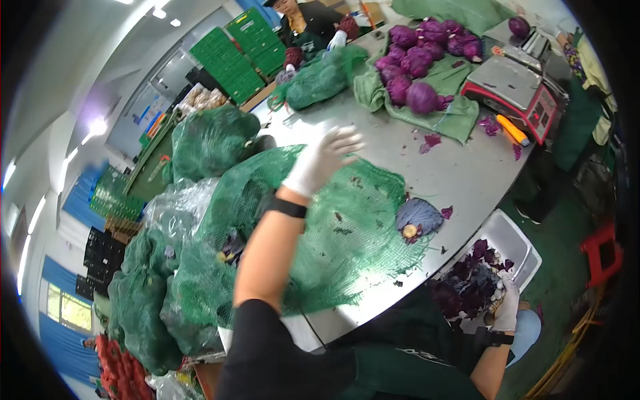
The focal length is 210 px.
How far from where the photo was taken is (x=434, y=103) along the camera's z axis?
0.507 m

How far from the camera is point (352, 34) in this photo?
96.1cm

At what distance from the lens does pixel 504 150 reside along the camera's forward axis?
0.382 meters

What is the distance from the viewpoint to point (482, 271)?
2.653 ft

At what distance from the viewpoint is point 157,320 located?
615 mm

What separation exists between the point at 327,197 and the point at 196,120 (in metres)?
0.627

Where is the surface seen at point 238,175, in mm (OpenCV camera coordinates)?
(-269, -69, 666)

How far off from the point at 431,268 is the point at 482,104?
0.554 m

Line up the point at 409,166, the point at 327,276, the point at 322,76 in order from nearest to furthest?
the point at 327,276, the point at 409,166, the point at 322,76

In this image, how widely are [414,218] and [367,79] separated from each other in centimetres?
53.2

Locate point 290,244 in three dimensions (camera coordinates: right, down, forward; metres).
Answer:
(-0.044, 0.080, 0.331)

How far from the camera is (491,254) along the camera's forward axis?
33.84 inches

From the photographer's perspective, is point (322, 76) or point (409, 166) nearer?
point (409, 166)

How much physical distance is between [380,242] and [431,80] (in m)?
0.639

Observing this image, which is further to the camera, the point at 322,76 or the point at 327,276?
the point at 322,76

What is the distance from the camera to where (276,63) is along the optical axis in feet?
6.647

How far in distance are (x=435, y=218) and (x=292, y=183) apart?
31.9cm

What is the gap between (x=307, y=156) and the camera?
1.105 ft

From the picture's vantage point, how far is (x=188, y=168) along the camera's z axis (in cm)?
77.0

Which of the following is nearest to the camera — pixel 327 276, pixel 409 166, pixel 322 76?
pixel 327 276

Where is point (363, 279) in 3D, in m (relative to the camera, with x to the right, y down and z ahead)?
(0.105, 0.187, 0.427)

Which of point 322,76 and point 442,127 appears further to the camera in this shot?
point 322,76

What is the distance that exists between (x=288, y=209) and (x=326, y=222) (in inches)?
9.39
